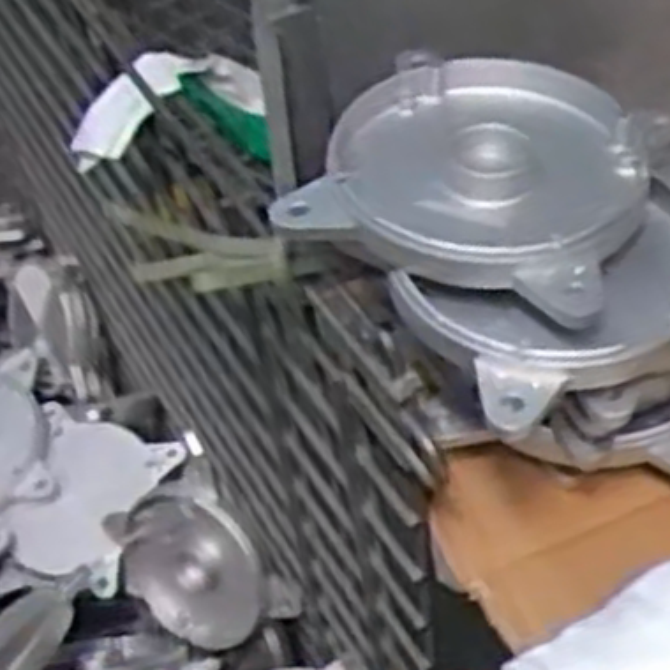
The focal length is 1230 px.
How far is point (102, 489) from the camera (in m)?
1.018
